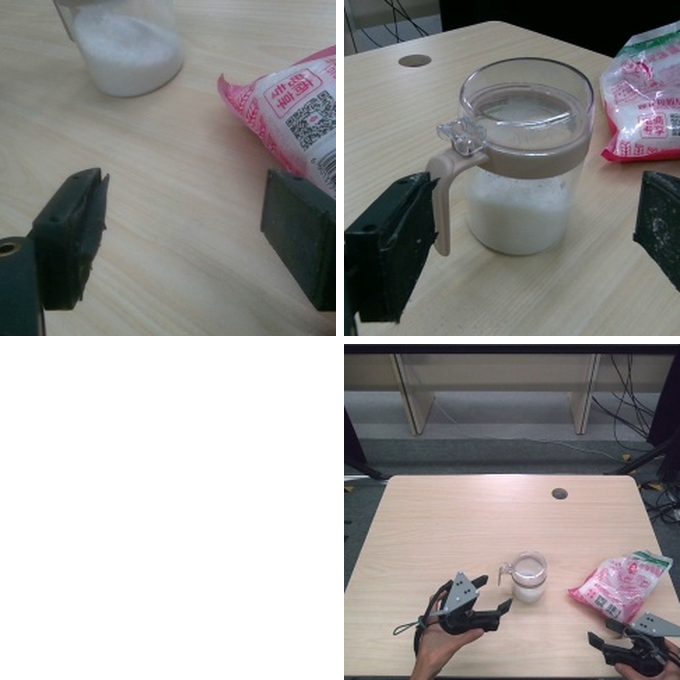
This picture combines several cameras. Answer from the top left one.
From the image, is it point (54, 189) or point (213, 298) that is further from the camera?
point (54, 189)

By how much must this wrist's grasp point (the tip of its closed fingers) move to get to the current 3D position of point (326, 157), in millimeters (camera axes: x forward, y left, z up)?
(6, -57, 11)

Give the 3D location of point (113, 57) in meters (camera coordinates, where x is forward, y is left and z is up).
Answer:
(0.214, 0.038, 0.078)

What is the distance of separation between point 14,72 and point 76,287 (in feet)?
1.042

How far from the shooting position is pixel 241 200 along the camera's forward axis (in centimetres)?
16.3

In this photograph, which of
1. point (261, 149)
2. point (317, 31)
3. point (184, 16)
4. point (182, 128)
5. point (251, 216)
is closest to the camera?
point (251, 216)

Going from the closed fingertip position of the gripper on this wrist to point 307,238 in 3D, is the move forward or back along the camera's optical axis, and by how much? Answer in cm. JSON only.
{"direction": "back", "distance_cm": 3.4}

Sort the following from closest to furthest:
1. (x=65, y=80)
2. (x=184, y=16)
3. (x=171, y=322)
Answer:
(x=171, y=322) → (x=65, y=80) → (x=184, y=16)

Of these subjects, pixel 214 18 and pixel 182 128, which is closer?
pixel 182 128

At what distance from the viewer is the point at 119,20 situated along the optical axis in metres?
0.194

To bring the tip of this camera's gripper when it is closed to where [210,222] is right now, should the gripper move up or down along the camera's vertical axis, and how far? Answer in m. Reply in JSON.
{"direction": "down", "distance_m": 0.021}

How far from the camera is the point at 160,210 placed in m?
0.170

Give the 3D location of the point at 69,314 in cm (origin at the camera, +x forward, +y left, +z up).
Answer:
(14.4, 4.8, -7.0)

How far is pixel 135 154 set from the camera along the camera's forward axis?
7.94 inches

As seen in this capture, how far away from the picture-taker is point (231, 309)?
130mm

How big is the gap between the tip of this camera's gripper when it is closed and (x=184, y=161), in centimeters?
7.7

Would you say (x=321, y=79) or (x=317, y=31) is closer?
(x=321, y=79)

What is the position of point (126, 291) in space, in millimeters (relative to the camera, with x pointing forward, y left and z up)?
(145, 20, -60)

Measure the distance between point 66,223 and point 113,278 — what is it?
0.095 metres

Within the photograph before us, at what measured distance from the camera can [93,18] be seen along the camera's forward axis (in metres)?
0.192

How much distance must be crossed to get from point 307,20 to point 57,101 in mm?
221

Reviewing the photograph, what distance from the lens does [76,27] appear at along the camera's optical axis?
207 millimetres

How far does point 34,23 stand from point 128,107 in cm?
26.4

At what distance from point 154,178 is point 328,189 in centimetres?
9.7

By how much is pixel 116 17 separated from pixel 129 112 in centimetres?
6.6

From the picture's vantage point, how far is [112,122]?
0.228 meters

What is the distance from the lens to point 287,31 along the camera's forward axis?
0.825ft
